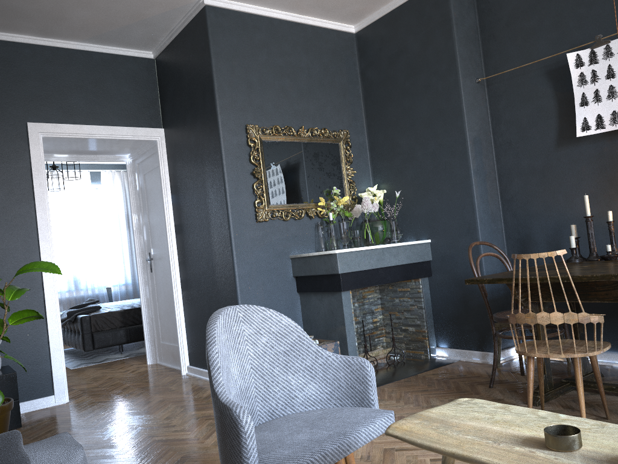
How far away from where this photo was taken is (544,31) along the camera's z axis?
150 inches

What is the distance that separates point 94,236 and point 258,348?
7806 mm

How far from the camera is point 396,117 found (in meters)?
4.61

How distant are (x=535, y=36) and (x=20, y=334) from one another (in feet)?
14.7

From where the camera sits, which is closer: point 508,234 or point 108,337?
point 508,234

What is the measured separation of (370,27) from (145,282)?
3.40m

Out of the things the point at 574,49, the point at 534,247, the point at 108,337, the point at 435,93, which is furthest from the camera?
the point at 108,337

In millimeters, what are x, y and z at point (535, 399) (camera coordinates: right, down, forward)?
(1243, 869, 2936)

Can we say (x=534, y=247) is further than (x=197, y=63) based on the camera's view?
No

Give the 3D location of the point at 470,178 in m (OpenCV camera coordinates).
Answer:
(1.22, -0.47, 4.04)

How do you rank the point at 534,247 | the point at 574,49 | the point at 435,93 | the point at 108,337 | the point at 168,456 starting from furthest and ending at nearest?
the point at 108,337, the point at 435,93, the point at 534,247, the point at 574,49, the point at 168,456

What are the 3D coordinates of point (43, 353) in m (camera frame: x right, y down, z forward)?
(-2.12, 0.90, 4.26)

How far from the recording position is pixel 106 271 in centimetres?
940

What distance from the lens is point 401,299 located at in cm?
458

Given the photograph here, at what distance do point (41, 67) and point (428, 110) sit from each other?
3.21 metres

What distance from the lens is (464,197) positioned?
4.10 m

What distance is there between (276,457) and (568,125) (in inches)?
127

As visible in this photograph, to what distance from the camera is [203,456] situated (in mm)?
2728

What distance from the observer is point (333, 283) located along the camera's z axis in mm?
3943

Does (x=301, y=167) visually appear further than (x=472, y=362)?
Yes

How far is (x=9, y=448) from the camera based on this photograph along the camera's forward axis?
105 cm

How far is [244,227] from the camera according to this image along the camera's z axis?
4117mm

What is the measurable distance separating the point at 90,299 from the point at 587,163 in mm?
5837
